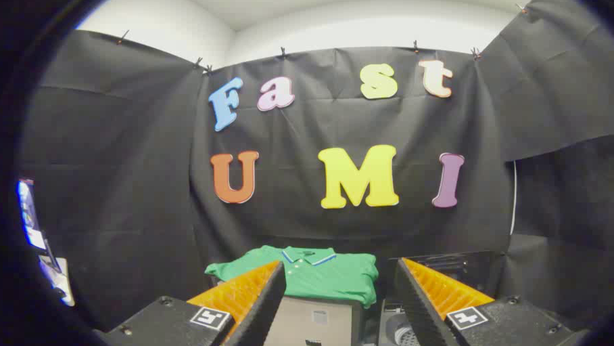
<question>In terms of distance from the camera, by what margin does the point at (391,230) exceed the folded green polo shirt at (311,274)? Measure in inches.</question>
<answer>18.5</answer>
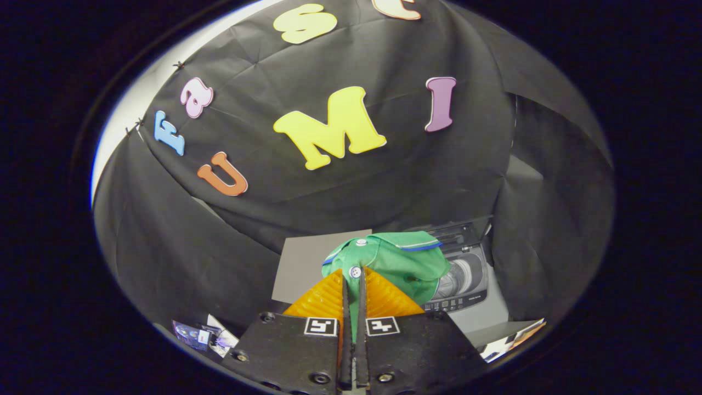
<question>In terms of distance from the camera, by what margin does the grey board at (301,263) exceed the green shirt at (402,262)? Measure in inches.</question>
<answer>18.0</answer>
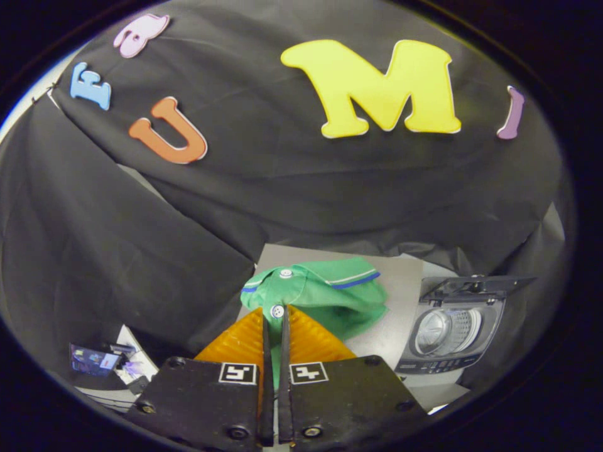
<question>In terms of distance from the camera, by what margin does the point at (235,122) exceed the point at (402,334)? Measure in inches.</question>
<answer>6.8</answer>
